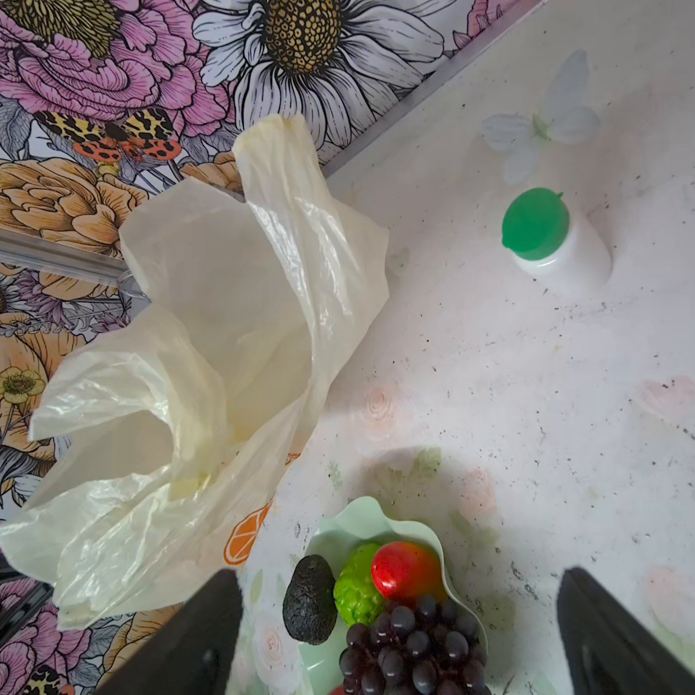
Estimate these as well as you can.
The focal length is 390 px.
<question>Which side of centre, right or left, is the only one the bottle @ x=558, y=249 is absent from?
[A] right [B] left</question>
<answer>B</answer>
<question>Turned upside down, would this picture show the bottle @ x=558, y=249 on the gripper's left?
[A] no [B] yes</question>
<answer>B</answer>
